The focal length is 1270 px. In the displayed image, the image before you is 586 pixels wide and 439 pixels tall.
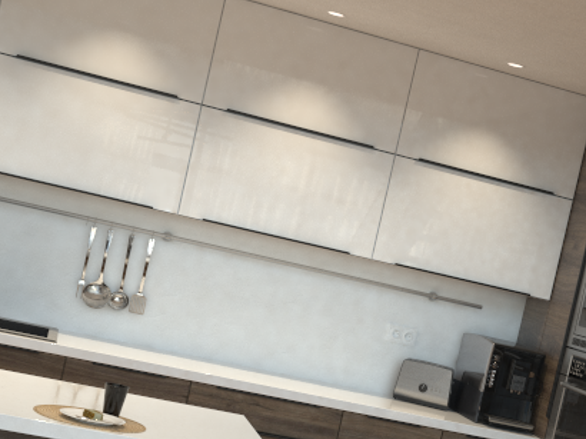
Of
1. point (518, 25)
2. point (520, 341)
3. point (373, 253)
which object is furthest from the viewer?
point (520, 341)

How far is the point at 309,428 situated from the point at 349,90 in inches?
57.6

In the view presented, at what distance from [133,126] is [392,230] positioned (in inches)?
46.7

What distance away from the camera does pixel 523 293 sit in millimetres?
5680

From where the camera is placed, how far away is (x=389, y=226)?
18.3 ft

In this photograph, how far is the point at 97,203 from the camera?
5703 millimetres

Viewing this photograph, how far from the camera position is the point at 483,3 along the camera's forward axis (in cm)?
443

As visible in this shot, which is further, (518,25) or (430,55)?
(430,55)

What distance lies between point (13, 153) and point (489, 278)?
210 centimetres

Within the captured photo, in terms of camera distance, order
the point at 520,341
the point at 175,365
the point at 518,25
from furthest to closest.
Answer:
the point at 520,341
the point at 175,365
the point at 518,25

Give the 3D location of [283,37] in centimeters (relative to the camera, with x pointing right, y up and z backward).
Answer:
(-3, 77, -550)

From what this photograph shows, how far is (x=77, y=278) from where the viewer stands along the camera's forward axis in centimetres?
569

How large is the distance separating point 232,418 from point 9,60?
2007 millimetres

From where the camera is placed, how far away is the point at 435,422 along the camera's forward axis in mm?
5346

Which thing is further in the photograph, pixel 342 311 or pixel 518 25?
pixel 342 311

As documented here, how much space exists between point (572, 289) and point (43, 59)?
7.96 feet

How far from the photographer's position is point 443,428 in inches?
211

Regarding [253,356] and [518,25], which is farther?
[253,356]

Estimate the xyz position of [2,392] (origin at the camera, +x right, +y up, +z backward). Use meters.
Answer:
(-0.81, -0.49, -3.63)

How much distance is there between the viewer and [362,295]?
5899 millimetres

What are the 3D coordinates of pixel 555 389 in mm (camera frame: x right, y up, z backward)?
(1141, -739, -5414)

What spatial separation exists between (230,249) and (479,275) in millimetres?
1122

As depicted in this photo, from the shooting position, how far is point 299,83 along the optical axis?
5517 millimetres
